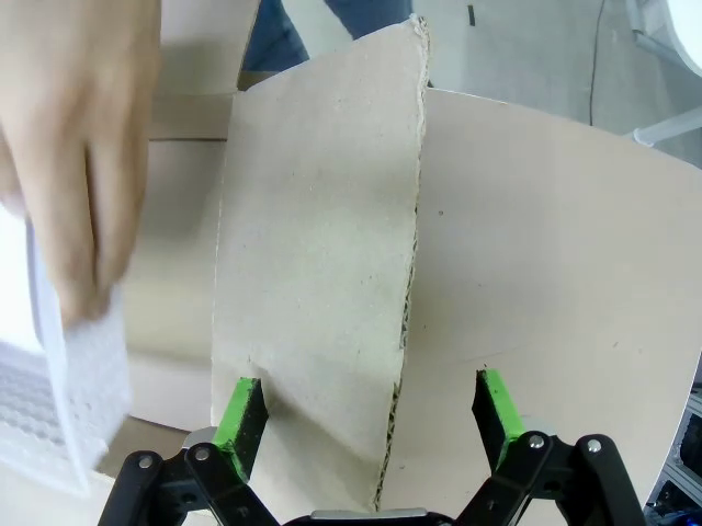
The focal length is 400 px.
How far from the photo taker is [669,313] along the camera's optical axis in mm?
281

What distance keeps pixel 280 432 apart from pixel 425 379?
0.168m

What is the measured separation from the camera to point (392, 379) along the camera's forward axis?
0.357ft

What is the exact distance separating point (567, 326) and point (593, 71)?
3.997 ft

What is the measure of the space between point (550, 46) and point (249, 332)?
135.5 cm

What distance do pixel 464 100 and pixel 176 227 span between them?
0.247 metres

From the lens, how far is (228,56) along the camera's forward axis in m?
0.194

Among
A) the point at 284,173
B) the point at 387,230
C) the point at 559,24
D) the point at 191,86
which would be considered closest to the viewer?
the point at 387,230

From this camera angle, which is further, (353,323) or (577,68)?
(577,68)

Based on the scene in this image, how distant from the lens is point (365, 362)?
11.6 cm

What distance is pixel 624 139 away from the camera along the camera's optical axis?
275 millimetres

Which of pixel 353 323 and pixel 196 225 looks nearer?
pixel 353 323

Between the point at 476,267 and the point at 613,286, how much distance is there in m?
0.127

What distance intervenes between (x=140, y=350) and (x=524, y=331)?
1.039 feet

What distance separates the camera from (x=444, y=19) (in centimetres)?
105.8

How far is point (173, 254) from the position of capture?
0.296 m

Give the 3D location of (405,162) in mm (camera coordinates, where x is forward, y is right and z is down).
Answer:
(105, 15, -30)

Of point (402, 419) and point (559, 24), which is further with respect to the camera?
point (559, 24)

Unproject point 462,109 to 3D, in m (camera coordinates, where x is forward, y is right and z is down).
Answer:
(0.281, 0.085, -0.125)

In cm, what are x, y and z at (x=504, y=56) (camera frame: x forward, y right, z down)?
(105.9, 47.7, -67.3)

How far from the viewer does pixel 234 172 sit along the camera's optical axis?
7.09 inches

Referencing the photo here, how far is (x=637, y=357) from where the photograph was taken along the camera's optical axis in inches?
11.22

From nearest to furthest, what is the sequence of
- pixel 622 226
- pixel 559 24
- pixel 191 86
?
pixel 191 86 < pixel 622 226 < pixel 559 24
